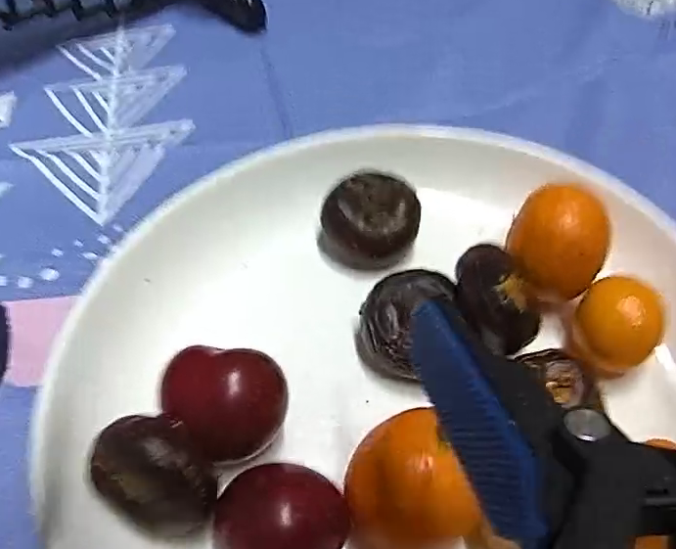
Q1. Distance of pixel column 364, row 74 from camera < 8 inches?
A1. no

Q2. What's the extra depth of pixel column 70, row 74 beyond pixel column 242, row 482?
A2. 7.7 inches farther.

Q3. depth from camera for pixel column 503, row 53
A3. Close to 14.4 inches.

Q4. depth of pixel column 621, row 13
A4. Roughly 15.3 inches.

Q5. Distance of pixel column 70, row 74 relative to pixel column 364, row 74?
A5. 7.7 inches or so.

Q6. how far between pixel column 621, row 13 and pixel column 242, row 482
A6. They're about 16.3 inches apart.

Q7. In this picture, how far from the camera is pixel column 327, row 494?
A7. Estimated at 6.4 inches.

